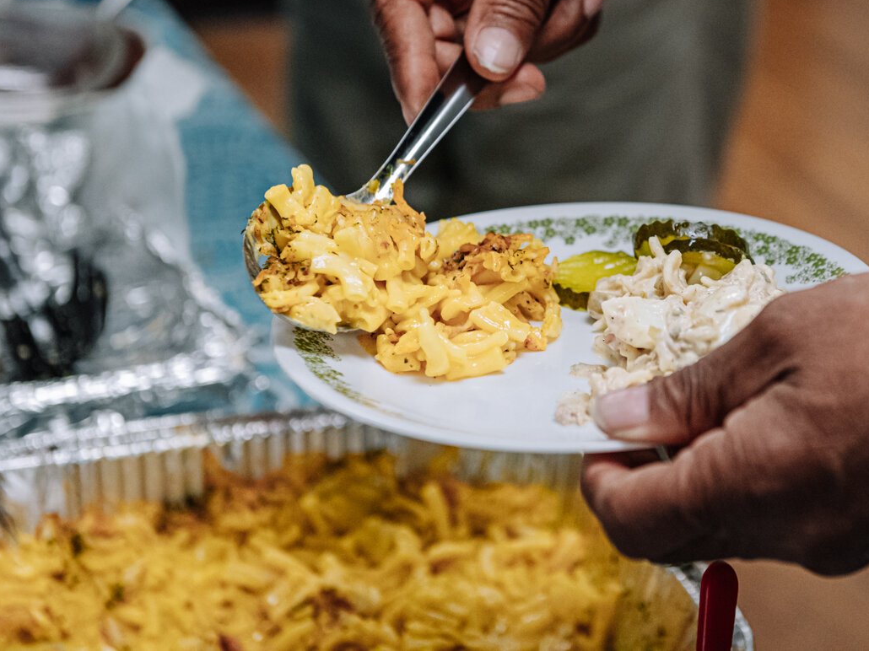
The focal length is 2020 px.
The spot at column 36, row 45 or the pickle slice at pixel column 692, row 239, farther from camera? The spot at column 36, row 45.
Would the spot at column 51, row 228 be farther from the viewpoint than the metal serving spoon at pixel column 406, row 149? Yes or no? Yes.
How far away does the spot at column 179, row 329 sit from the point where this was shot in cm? Approx. 110.7 centimeters.
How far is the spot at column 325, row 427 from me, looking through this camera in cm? Approx. 102.8 centimeters.
